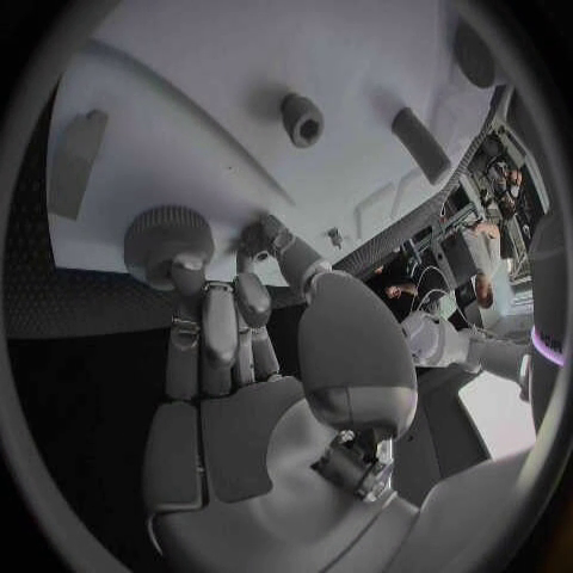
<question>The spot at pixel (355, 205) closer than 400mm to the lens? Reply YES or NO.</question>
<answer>YES.</answer>
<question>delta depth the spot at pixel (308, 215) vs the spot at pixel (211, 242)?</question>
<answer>The spot at pixel (308, 215) sits deeper in the scene than the spot at pixel (211, 242), by 48mm.</answer>
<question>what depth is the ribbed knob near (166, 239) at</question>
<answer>The distance between the lens and the ribbed knob near (166, 239) is 74mm.</answer>
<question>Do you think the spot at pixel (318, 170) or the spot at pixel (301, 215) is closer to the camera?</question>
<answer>Depth-wise, of the spot at pixel (318, 170) and the spot at pixel (301, 215), the nearer is the spot at pixel (318, 170).</answer>
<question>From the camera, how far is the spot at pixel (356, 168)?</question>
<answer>The camera sees the spot at pixel (356, 168) at a depth of 95mm.</answer>
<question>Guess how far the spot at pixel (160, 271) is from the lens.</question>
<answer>As far as I can tell, the spot at pixel (160, 271) is 79mm from the camera.</answer>
